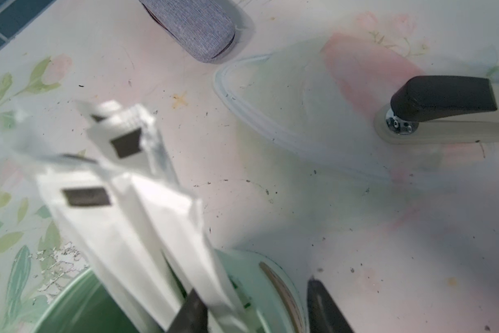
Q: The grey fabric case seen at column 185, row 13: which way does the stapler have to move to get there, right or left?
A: left
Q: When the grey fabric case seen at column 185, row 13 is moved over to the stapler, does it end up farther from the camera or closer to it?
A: closer
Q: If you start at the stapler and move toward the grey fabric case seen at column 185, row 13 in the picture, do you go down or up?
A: up
